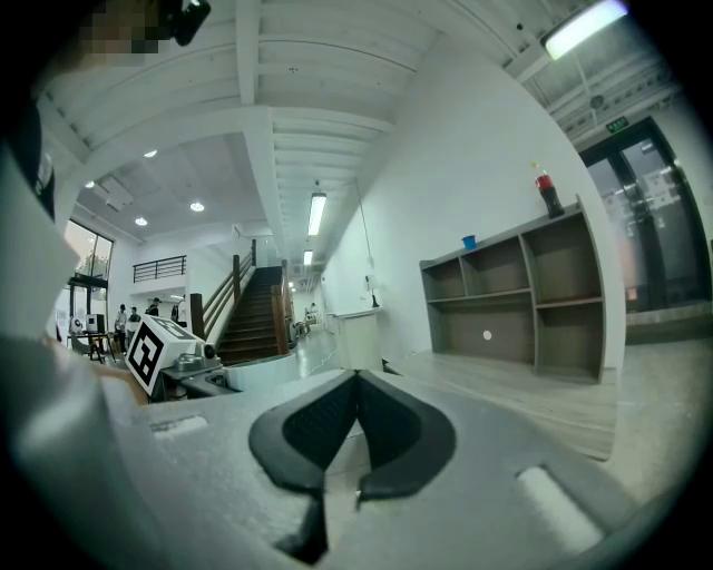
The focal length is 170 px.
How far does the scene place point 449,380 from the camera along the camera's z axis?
62.9 centimetres

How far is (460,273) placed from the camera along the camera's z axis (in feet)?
2.963

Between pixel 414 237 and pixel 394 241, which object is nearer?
pixel 414 237

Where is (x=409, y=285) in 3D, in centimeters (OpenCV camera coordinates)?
(43.9, 0.0, 141.6)

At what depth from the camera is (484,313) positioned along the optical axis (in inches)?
30.33

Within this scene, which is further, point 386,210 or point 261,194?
point 261,194

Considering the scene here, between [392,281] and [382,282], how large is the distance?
0.670 feet

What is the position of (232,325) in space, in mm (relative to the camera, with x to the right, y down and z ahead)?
(-2752, 874, 3121)

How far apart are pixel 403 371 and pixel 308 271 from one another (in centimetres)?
413.2

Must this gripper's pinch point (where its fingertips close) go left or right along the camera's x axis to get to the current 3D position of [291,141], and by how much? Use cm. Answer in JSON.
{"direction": "left", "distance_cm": 73.5}

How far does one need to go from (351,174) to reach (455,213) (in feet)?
5.999

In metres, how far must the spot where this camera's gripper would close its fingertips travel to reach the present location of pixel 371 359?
1.498

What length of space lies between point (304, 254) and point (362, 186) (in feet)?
8.542

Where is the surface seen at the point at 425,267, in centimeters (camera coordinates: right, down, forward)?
(42.0, -11.3, 102.0)

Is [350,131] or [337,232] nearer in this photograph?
[350,131]

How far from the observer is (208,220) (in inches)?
117.33

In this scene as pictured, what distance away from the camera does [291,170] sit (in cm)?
187.1

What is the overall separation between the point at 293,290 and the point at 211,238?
240.8 centimetres

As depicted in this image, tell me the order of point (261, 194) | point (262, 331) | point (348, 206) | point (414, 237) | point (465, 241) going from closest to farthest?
point (465, 241), point (414, 237), point (261, 194), point (348, 206), point (262, 331)

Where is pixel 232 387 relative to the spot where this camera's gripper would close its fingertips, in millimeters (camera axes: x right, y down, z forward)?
(-115, 46, 18)

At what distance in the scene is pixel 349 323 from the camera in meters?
1.391

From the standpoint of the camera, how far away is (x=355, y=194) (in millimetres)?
2268

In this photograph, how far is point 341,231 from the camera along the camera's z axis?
10.160 ft

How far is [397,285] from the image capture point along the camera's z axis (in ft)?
5.240

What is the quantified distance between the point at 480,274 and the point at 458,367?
0.497 meters

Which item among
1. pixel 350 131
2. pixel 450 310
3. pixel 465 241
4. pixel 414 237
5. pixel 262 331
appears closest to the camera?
pixel 465 241

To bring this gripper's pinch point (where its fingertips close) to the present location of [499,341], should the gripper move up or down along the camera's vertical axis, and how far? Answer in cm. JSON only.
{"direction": "down", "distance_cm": 22.9}
